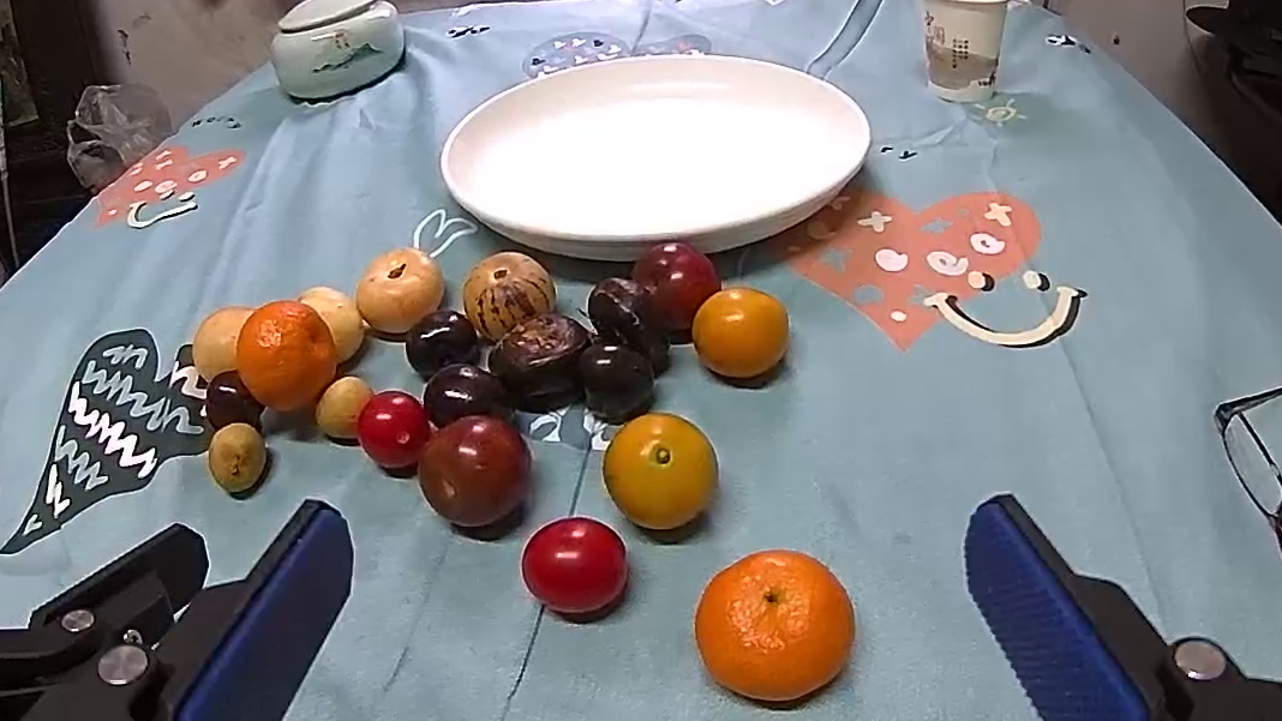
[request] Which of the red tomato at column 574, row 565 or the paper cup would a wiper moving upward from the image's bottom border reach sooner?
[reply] the red tomato
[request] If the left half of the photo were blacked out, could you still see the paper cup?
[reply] yes
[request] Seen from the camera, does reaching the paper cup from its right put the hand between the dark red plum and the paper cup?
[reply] no
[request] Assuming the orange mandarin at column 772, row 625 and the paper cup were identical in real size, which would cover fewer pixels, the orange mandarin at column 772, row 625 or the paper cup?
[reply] the paper cup
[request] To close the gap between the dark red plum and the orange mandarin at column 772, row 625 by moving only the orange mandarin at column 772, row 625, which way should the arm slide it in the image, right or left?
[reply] left
